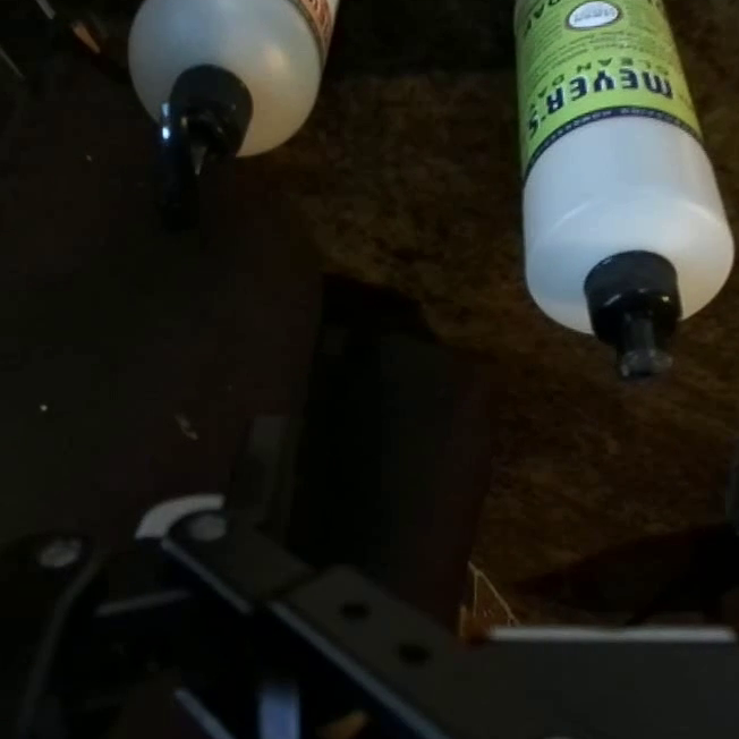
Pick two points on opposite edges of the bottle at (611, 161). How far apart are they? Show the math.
Real span ≈ 5.7 cm
Edges: (523, 166), (706, 157)
Apparent span = √((706 - 523)² + (166 - 157)²) = 183 px
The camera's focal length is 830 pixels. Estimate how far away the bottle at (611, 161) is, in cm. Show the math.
Depth = focal length · real span / apparent span = 830 · 5.7 / 183 = 25.9 cm
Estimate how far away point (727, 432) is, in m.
0.595
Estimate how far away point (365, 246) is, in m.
0.495
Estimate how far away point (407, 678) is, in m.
0.080
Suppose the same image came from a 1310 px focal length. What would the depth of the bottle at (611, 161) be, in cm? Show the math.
Depth = focal length · real span / apparent span = 1310 · 5.7 / 183 = 40.8 cm
